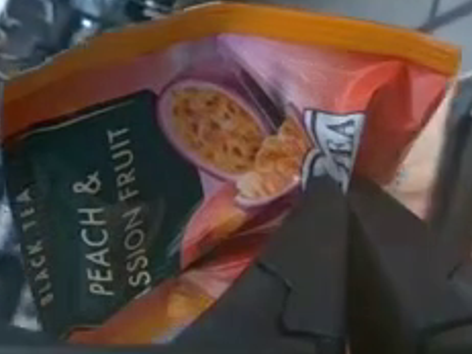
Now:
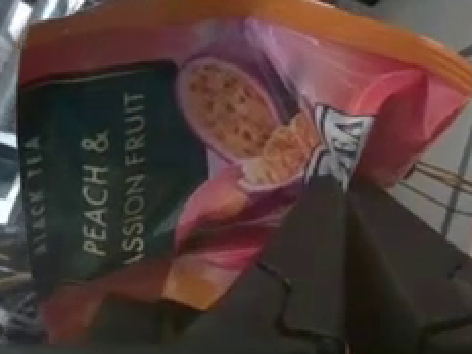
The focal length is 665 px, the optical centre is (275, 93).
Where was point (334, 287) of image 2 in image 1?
on the gripper
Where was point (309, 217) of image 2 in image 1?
on the gripper
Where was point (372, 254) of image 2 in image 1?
on the gripper
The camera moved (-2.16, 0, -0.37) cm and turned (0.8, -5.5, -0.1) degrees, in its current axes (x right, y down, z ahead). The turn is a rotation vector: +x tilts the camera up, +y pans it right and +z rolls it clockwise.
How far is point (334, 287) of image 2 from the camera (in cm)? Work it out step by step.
Match in image 1: it moves with the camera, so can't triangulate
Depth ≈ 6.8 cm
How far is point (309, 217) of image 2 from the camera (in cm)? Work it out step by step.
Match in image 1: it moves with the camera, so can't triangulate
Depth ≈ 8.7 cm
